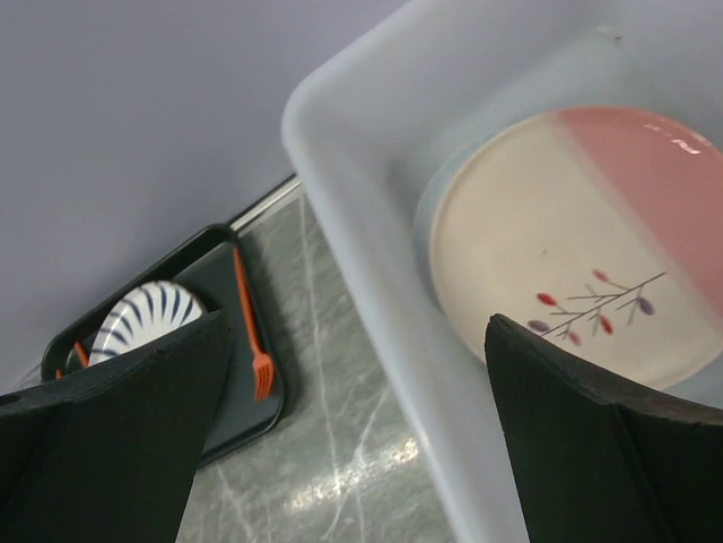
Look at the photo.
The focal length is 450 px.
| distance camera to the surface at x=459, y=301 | 0.34 m |
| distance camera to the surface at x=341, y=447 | 0.40 m |
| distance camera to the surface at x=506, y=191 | 0.34 m |
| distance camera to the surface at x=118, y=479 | 0.09 m |
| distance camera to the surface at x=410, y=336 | 0.29 m |
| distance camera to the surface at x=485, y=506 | 0.24 m |
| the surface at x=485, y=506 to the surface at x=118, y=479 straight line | 0.21 m |
